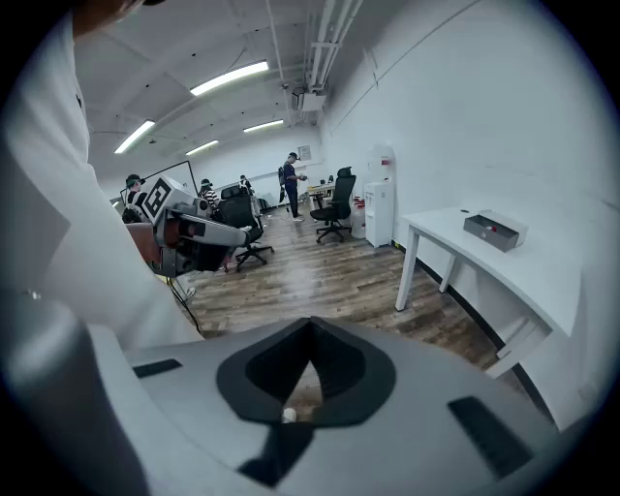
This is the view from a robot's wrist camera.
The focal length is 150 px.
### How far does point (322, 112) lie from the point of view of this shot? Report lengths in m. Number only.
3.07

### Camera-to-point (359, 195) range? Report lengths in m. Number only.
2.54

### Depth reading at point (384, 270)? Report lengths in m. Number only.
1.44

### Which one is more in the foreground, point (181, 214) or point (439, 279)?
point (181, 214)

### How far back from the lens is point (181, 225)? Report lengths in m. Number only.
0.17

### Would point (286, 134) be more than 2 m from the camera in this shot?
yes

